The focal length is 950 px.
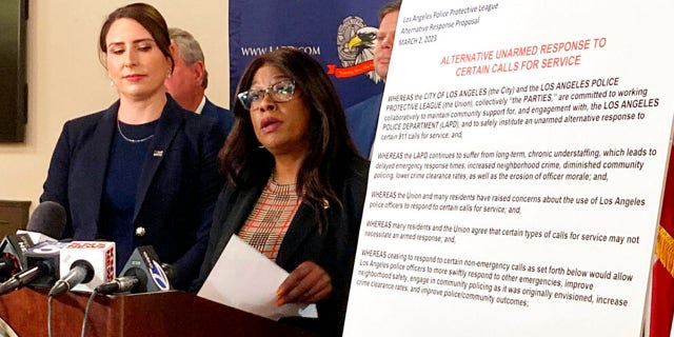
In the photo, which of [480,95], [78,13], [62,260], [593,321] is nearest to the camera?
[593,321]

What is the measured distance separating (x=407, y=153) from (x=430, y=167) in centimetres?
7

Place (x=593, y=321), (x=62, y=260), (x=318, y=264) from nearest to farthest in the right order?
(x=593, y=321)
(x=62, y=260)
(x=318, y=264)

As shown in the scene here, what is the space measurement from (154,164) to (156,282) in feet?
3.89

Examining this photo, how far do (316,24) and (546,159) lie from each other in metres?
2.37

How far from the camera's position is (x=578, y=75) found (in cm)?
154

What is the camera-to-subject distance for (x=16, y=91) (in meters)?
5.26

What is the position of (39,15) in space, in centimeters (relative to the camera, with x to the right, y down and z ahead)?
(-165, -85, 528)

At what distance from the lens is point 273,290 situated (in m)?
2.33

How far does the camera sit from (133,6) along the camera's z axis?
10.5 ft

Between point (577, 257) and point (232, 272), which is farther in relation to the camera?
point (232, 272)

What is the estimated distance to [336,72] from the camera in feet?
12.3

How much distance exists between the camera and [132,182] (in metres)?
3.16

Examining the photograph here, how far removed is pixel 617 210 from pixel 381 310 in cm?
50

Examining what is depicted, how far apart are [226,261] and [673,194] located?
1.04 metres

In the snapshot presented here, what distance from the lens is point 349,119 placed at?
3.60 m

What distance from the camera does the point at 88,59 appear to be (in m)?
5.18

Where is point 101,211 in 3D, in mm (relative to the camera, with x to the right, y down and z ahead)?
(-769, 139, 3113)

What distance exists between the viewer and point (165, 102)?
3258 millimetres

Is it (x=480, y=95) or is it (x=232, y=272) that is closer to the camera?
(x=480, y=95)

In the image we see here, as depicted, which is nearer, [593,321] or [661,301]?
[593,321]

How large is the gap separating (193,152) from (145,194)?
0.22 meters

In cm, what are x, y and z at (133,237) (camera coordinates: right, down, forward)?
(-66, 22, 309)
